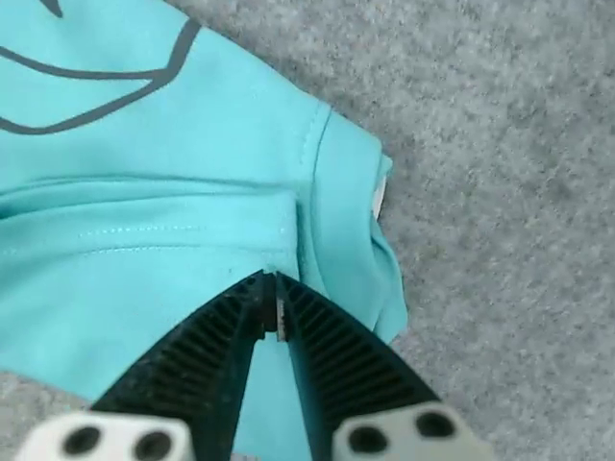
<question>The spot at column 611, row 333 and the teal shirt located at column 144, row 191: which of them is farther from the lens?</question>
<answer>The spot at column 611, row 333.</answer>
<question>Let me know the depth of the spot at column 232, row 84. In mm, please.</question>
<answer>The camera is 136 millimetres from the spot at column 232, row 84.</answer>
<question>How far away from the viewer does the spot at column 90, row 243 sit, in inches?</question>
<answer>5.6 inches from the camera.</answer>
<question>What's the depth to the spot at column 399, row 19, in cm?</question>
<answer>The camera is 14.7 centimetres from the spot at column 399, row 19.</answer>
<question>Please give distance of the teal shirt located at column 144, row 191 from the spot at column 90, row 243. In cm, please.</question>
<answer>Somewhere around 2.5 centimetres.</answer>
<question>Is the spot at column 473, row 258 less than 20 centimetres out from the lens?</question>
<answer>Yes</answer>
